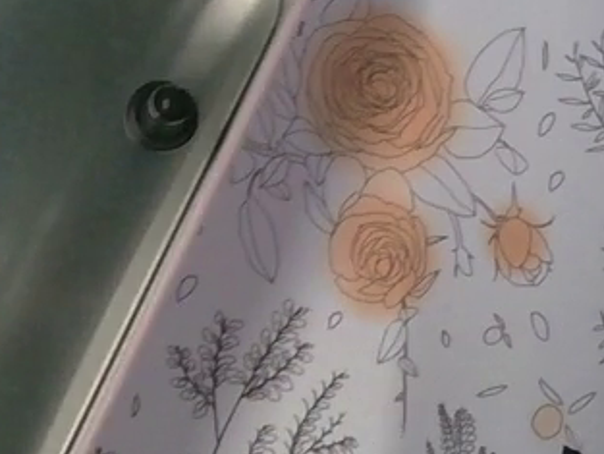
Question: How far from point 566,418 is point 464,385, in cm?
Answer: 3.2 cm.

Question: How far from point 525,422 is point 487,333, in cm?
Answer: 2.6 cm.

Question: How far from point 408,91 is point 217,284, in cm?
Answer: 6.9 cm.

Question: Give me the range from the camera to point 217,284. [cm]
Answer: 19.8 cm.

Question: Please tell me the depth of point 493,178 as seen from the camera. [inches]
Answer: 8.5 in.

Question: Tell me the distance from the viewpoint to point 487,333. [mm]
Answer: 214 mm.

